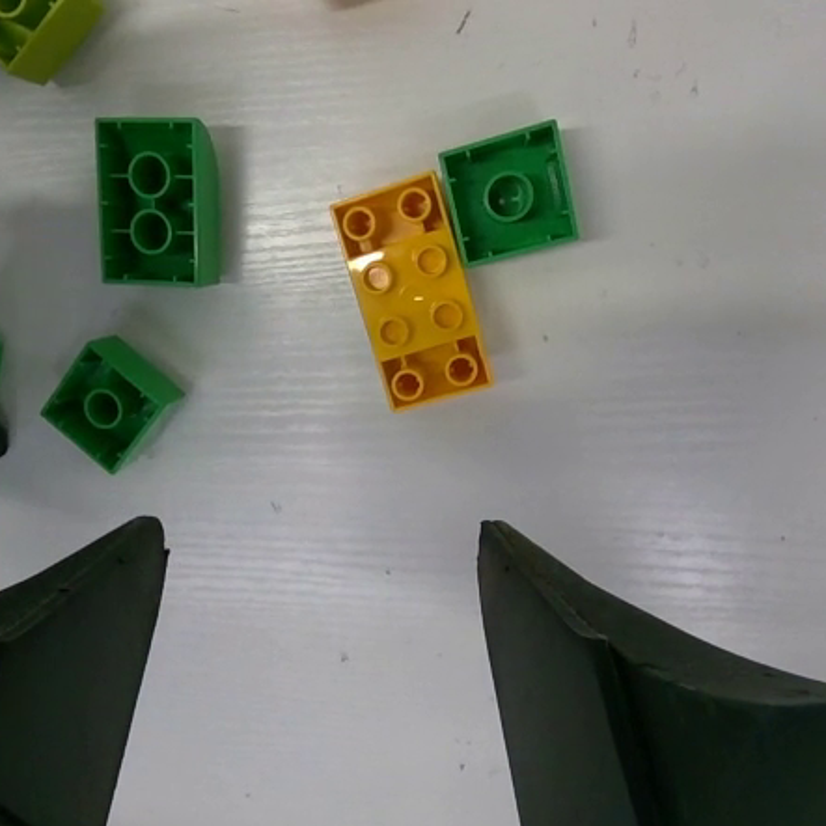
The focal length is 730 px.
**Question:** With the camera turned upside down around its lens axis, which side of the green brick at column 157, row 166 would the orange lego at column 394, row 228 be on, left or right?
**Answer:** Left.

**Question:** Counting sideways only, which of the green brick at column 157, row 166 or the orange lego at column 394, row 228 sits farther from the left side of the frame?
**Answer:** The orange lego.

